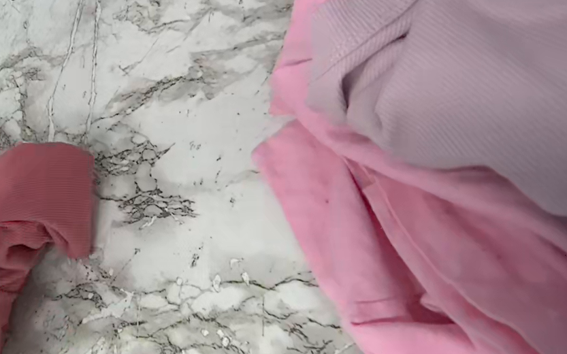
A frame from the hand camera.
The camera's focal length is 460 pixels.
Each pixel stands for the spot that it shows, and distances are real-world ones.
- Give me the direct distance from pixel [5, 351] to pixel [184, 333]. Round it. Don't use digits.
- Seven inches.
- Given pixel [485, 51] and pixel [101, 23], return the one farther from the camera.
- Pixel [101, 23].
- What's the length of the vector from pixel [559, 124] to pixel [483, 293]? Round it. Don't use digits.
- Two inches.
